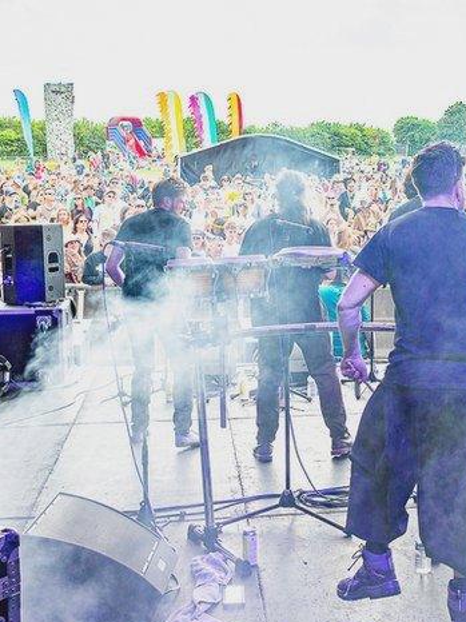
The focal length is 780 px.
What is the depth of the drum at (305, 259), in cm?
371.3
